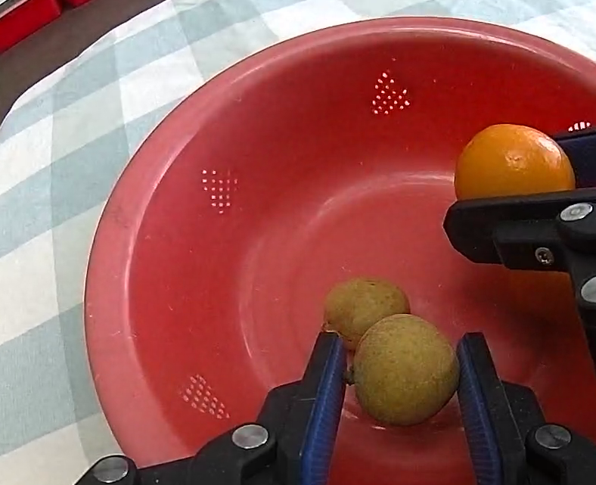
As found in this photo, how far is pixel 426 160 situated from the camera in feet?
0.64

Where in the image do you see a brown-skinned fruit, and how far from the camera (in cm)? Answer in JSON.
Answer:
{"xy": [406, 378], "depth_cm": 10.8}

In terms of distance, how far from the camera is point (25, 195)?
251 mm

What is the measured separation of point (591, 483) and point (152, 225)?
139 mm

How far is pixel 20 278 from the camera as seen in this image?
0.713ft

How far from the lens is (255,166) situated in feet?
0.60

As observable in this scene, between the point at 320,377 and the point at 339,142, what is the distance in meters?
0.12

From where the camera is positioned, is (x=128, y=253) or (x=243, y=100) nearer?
(x=128, y=253)

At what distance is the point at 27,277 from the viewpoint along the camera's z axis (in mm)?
216

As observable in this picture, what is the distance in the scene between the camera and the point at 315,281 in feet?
0.59

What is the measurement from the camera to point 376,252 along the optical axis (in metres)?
0.18

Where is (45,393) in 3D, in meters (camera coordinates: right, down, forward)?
(-0.116, 0.066, 0.180)

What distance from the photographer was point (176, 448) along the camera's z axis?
10.0cm

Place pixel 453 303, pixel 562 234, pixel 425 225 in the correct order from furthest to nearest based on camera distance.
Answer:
pixel 425 225
pixel 453 303
pixel 562 234

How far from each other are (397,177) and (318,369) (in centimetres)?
11.6

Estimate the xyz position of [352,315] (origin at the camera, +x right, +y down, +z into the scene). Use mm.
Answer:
(17, 23, 148)

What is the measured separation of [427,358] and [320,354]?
26 millimetres

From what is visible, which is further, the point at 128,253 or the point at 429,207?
the point at 429,207
